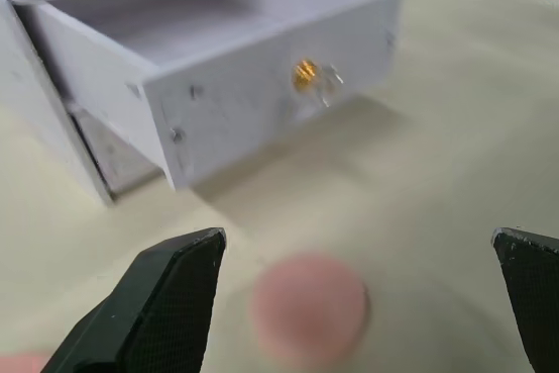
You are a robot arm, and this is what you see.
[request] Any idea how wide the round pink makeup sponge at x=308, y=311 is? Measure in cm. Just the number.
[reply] 5.4
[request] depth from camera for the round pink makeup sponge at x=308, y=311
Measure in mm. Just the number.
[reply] 185
